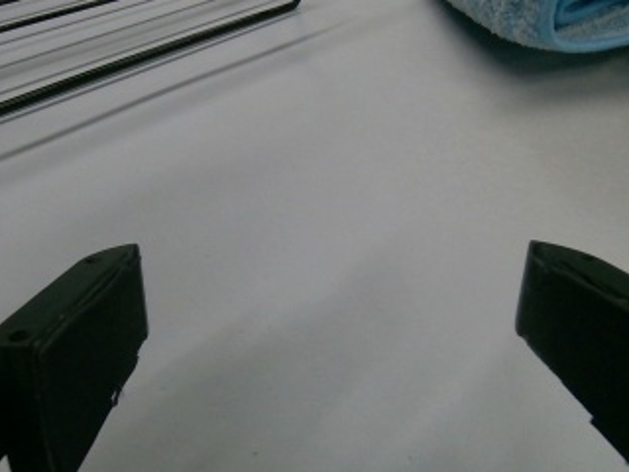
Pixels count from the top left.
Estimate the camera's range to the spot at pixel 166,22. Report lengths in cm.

22.4

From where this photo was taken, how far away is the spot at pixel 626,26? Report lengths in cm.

22.6

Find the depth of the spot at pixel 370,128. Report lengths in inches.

7.7

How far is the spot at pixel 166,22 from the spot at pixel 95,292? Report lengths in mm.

204

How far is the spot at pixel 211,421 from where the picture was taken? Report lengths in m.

0.118

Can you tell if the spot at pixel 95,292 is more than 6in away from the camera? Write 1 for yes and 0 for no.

0

